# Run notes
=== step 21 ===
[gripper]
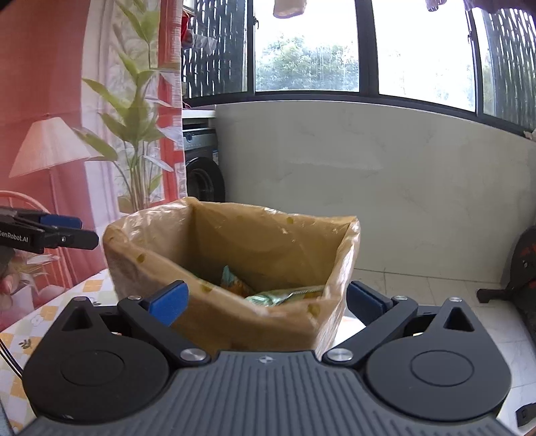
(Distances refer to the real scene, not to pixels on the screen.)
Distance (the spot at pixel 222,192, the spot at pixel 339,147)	0.73 m
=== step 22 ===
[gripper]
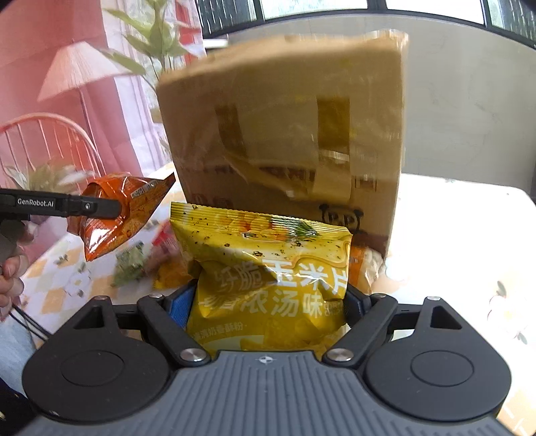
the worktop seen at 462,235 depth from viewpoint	0.26 m
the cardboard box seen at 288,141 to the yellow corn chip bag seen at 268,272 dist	0.16 m
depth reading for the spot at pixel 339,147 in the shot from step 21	1.27 m
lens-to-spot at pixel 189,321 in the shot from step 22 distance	0.11 m
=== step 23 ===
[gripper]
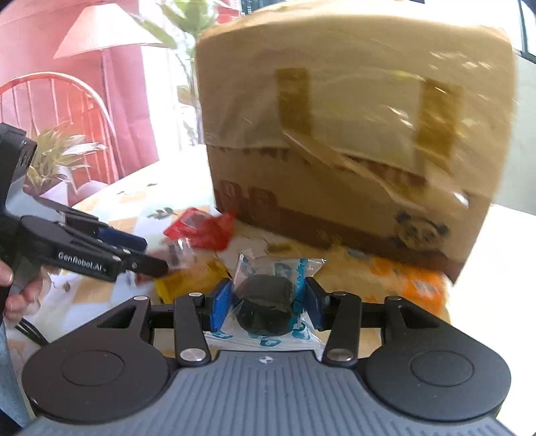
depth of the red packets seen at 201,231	0.28 m
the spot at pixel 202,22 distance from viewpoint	0.53 m
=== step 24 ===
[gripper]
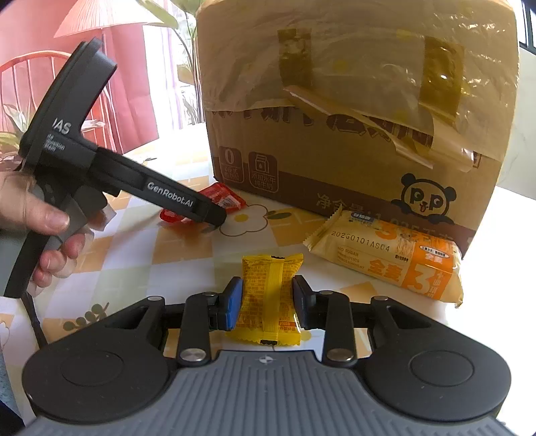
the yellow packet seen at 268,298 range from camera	0.13 m
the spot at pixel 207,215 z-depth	0.19 m
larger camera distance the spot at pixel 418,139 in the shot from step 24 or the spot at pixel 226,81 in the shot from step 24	the spot at pixel 226,81 in the shot from step 24
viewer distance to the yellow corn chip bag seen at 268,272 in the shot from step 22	0.10 m
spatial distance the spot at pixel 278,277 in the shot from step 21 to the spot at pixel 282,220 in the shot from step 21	0.09 m
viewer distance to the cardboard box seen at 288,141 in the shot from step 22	0.23 m
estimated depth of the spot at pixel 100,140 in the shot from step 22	0.51 m
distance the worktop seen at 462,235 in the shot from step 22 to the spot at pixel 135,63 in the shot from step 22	0.83 m
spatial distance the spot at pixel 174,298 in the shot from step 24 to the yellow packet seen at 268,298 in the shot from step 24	0.08 m
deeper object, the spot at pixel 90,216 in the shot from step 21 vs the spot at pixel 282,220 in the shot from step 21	the spot at pixel 90,216 in the shot from step 21
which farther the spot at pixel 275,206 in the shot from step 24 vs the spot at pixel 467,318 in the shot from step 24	the spot at pixel 275,206 in the shot from step 24
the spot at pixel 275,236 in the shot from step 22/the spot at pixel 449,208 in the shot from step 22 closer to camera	the spot at pixel 275,236 in the shot from step 22
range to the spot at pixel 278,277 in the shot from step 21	0.38 m
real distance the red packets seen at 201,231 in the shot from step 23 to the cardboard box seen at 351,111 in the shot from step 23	0.20 m
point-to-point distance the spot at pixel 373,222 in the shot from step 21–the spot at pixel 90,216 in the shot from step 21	1.34 m
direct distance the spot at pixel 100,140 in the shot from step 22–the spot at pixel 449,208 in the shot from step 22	0.75 m
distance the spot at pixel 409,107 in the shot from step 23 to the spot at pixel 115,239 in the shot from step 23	0.29 m
